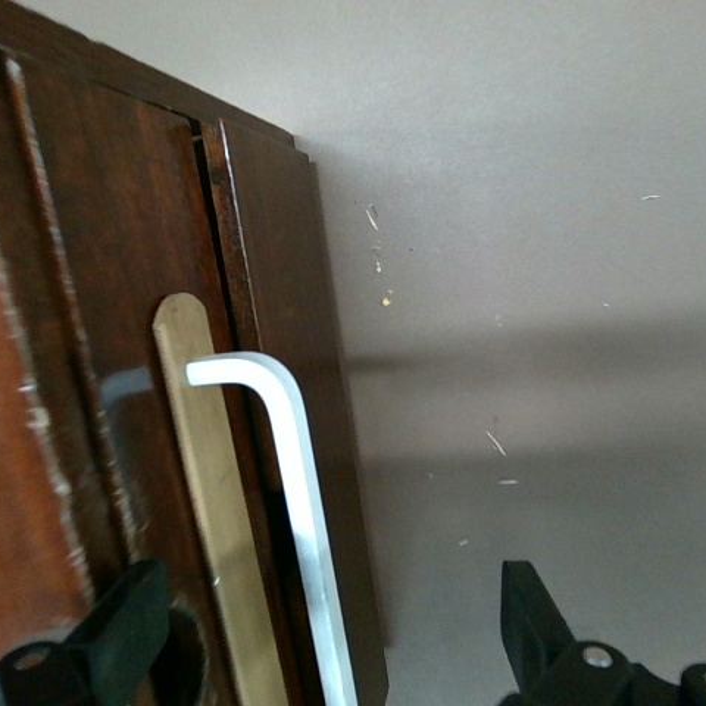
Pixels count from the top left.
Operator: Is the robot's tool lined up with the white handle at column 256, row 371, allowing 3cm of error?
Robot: Nope
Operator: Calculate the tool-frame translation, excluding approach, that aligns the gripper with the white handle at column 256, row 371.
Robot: 2.3cm to the left, 5.9cm up
